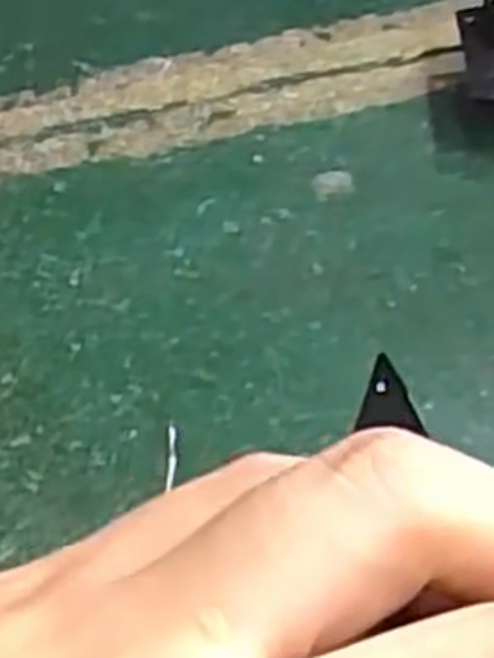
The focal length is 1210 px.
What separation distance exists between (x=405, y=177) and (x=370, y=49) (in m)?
0.07

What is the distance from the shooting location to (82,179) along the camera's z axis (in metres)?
0.36

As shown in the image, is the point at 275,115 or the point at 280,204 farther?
the point at 275,115

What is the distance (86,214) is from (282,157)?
0.06 meters

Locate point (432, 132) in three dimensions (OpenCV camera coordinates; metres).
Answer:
(0.057, -0.061, 0.372)

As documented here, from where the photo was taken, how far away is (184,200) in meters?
0.35

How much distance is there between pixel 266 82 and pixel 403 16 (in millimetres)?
64

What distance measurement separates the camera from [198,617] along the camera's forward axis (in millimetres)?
151

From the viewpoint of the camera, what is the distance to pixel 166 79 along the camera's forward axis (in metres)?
0.40

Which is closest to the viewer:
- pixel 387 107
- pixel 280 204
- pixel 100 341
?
pixel 100 341

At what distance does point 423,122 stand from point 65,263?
0.12 meters

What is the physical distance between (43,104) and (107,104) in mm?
21

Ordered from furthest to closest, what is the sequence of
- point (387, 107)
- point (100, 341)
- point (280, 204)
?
point (387, 107) > point (280, 204) > point (100, 341)

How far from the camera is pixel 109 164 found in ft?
1.20

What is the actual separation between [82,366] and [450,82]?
0.16 m

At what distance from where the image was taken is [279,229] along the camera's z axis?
0.34 m

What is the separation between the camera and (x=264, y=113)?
1.262 feet

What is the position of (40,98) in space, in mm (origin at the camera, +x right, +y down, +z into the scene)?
(-68, -75, 390)

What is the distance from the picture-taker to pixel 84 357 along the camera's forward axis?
0.31m

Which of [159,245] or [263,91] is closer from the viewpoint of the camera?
[159,245]

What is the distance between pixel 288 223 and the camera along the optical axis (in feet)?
1.12

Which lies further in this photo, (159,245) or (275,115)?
(275,115)

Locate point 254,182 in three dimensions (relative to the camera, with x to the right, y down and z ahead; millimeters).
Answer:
(2, -43, 355)
